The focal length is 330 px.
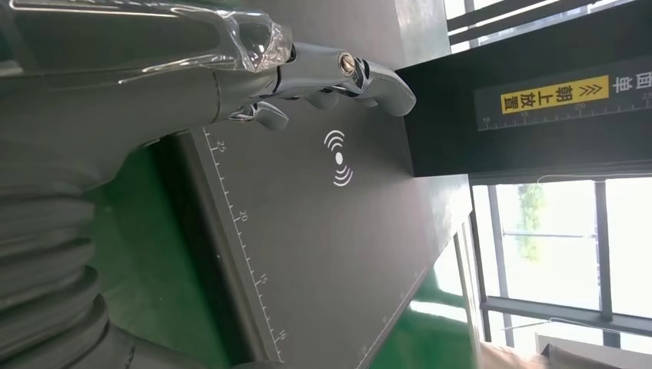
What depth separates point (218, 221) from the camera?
218mm

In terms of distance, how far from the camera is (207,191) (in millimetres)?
213

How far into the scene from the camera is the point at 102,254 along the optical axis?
18.7 centimetres

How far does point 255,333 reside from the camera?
0.773ft
